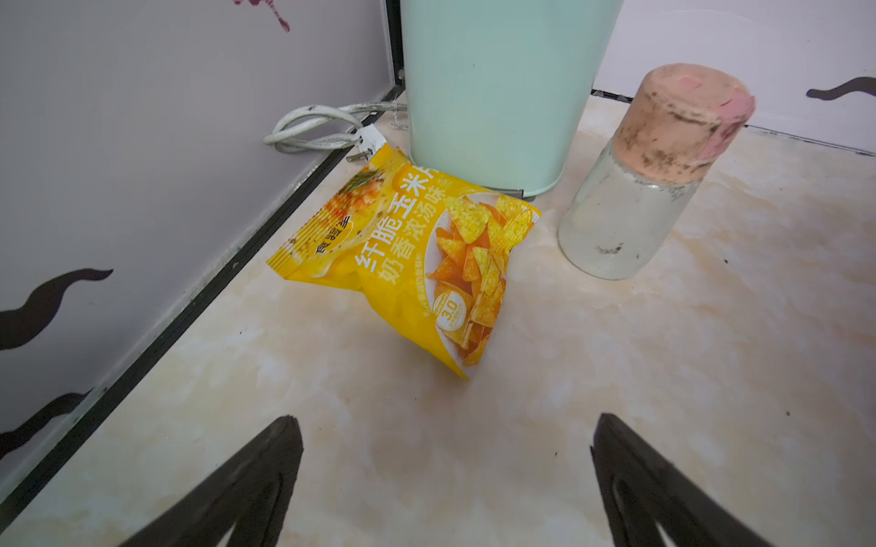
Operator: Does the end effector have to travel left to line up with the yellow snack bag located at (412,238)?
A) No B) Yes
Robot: B)
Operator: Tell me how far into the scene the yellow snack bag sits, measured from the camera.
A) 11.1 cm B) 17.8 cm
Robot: B)
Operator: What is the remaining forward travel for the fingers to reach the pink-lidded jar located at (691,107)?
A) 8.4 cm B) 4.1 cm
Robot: A)
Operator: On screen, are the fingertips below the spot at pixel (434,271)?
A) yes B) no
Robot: A)
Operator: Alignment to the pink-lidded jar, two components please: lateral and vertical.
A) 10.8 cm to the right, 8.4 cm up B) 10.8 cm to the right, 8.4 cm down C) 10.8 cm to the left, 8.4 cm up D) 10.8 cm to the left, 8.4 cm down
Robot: A)
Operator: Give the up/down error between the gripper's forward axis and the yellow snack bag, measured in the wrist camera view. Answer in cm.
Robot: 1.9 cm up
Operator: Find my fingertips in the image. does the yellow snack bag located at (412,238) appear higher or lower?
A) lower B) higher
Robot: B)
